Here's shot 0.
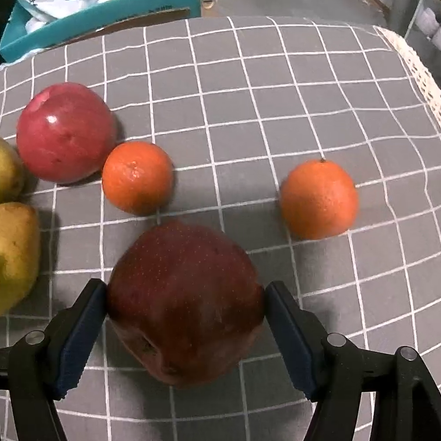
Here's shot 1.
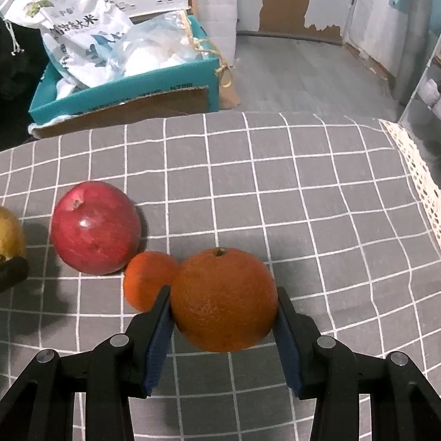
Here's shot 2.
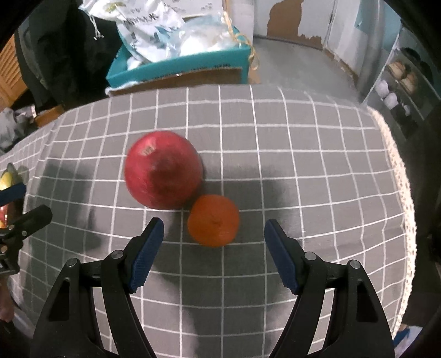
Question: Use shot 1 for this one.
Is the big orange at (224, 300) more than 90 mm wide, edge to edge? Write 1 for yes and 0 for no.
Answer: 0

